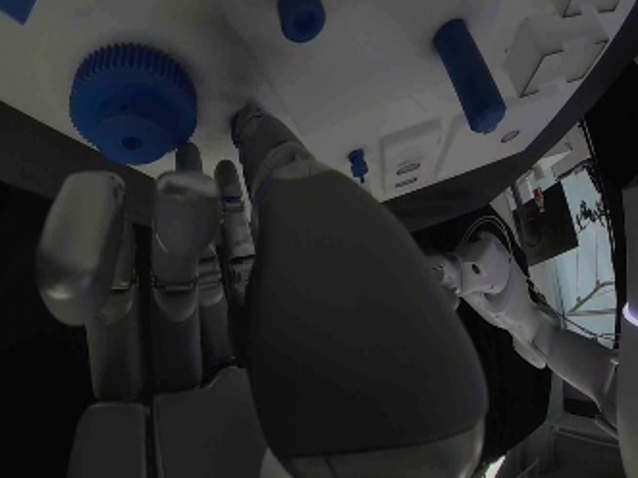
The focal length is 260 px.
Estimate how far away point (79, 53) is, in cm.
8.0
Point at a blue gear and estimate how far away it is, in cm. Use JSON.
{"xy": [130, 97], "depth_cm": 9.2}
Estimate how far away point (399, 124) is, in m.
0.179
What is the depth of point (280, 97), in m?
0.116
